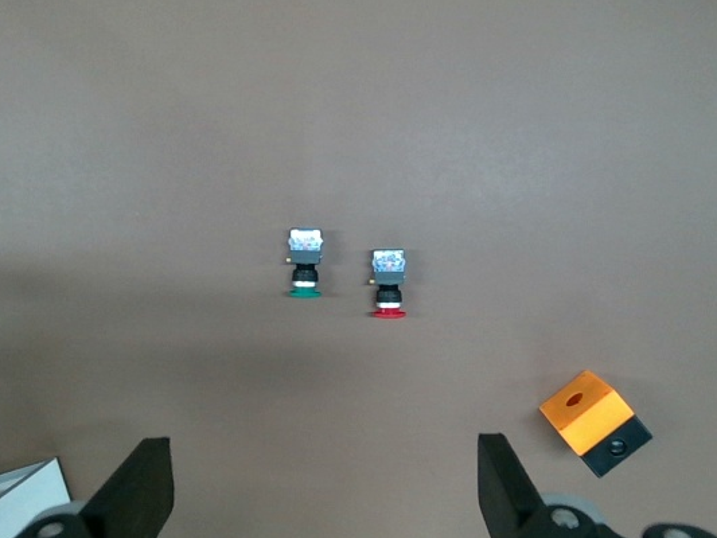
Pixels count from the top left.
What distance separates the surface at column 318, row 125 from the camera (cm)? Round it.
59 cm
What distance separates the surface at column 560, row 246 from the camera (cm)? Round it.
59 cm
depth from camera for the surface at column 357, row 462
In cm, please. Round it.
63 cm
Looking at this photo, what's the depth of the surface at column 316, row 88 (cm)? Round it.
58 cm
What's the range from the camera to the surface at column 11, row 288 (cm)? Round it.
63 cm
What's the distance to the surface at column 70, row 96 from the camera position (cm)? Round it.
60 cm
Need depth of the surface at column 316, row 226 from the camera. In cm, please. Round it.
60 cm
